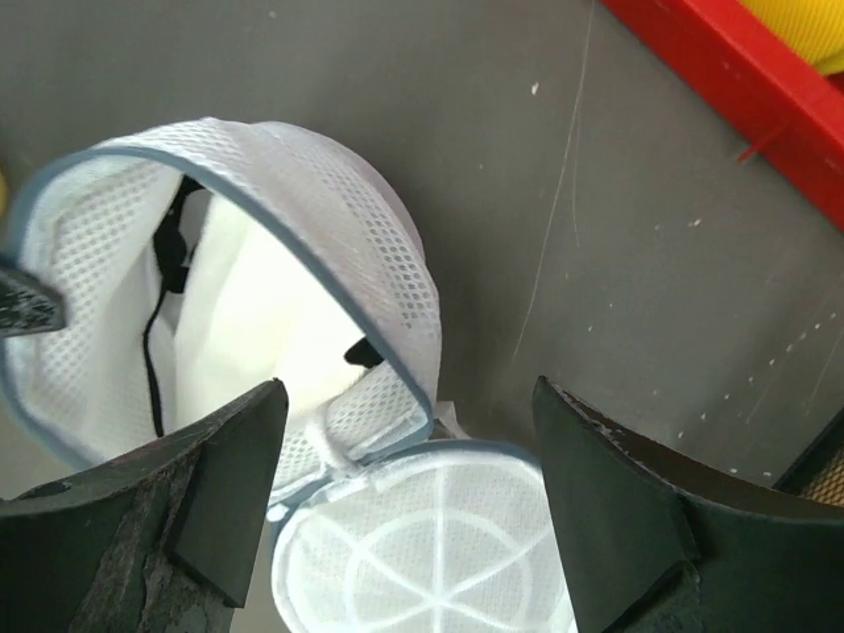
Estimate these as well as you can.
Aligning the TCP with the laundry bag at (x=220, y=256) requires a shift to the left.
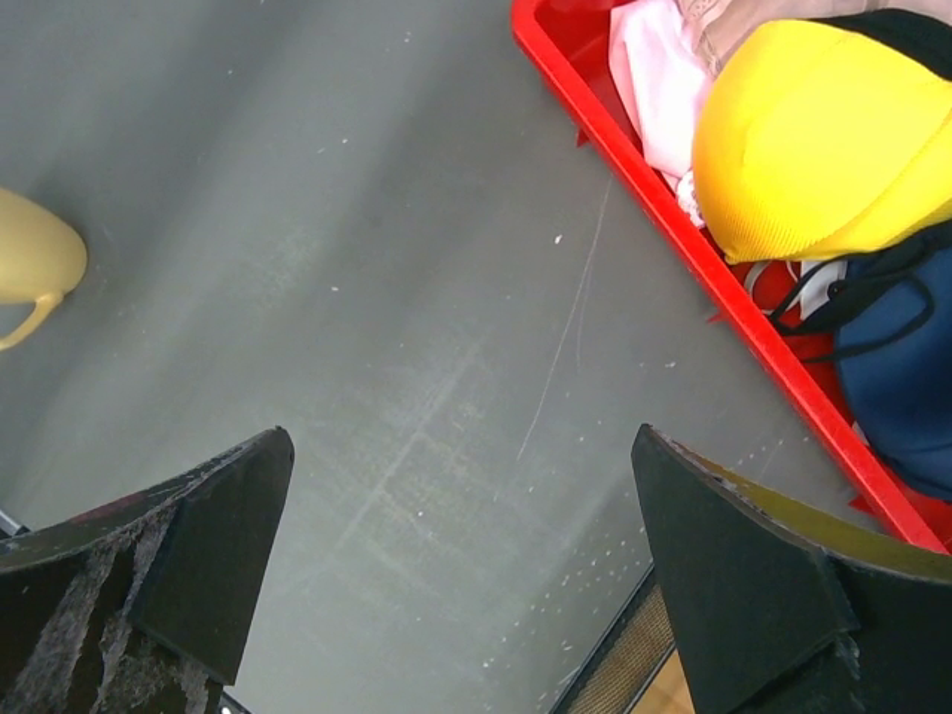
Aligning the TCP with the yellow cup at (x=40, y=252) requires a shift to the left.
